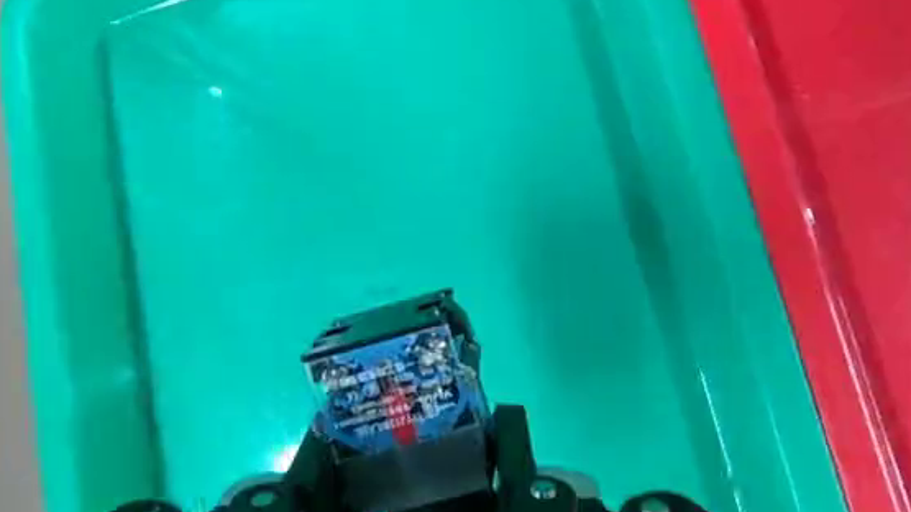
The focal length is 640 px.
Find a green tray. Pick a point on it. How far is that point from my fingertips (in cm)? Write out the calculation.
Where the fingertips would meet: at (425, 434), depth ≈ 15.6 cm
Green tray: at (389, 64), depth ≈ 25.7 cm
Forward = object depth − fingertip depth = 25.7 − 15.6 = 10.1 cm
Right of the fingertips ≈ -2.0 cm
Down from the fingertips ≈ -11.4 cm
Distance = √(forward² + right² + down²) = √(10.1² + (-2.0)² + (-11.4)²) = 15.4 cm
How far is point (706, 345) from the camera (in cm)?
21.2
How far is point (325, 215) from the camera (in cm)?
25.4
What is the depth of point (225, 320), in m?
0.26
